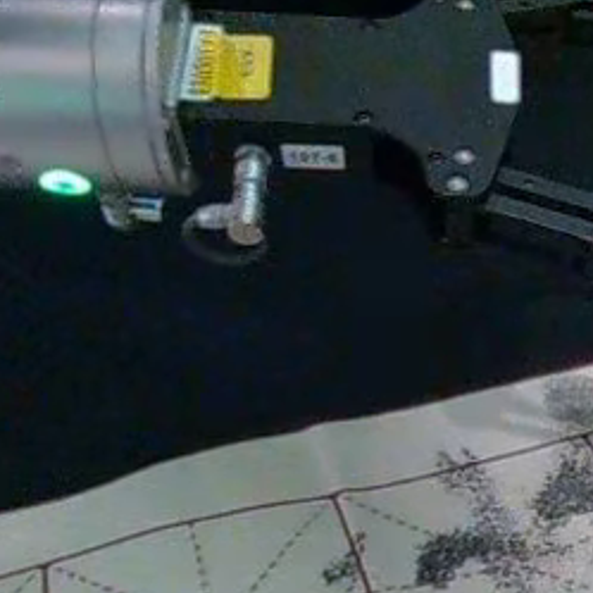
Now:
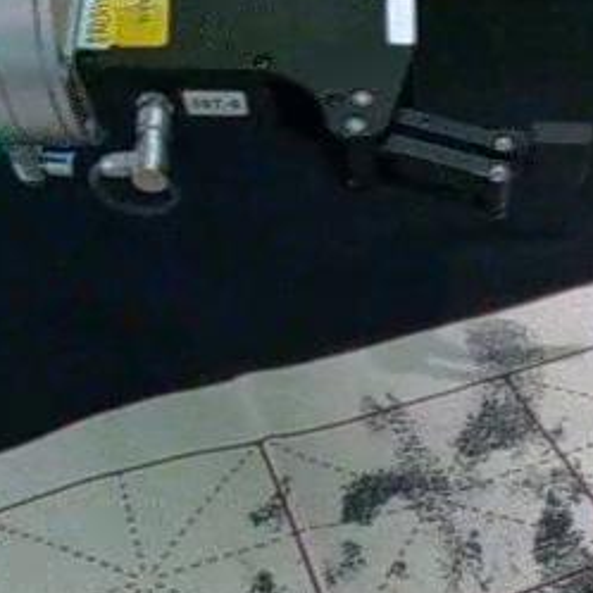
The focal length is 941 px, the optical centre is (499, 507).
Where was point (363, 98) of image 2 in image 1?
[465, 157]
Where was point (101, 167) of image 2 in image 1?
[196, 219]
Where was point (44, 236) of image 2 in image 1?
[121, 275]
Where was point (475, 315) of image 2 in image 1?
[554, 371]
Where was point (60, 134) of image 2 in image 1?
[156, 183]
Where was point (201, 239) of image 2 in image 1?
[277, 282]
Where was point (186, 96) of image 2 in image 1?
[285, 149]
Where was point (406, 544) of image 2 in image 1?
out of view
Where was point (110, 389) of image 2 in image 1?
[183, 434]
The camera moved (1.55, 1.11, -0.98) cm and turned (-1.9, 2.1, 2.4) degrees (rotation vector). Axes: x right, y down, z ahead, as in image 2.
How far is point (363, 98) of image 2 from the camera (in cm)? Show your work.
In image 1: (465, 157)
Lens distortion: small
With the camera's turn undone = (465, 157) rotated by (1.9, -2.1, -2.4) degrees = (414, 123)
Shift in x = 414 − 363 = 51 px
Pixels from centre = 414 − 499 = -85 px
Depth = (focal length × move right − pixels from centre × move ahead) ÷ shift = (941 × 1.55 − (-85) × (-0.98)) ÷ 51 = (1458.55 − 83.3) ÷ 51 = 1375.25 ÷ 51 = 27.0 cm
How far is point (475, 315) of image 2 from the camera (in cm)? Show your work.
In image 1: (554, 371)
Lens distortion: small
With the camera's turn undone = (554, 371) rotated by (1.9, -2.1, -2.4) degrees = (513, 338)
Shift in x = 513 − 475 = 38 px
Pixels from centre = 513 − 499 = 14 px
Depth = (focal length × move right − pixels from centre × move ahead) ÷ shift = (941 × 1.55 − 14 × (-0.98)) ÷ 38 = (1458.55 − (-13.72)) ÷ 38 = 1472.27 ÷ 38 = 38.7 cm
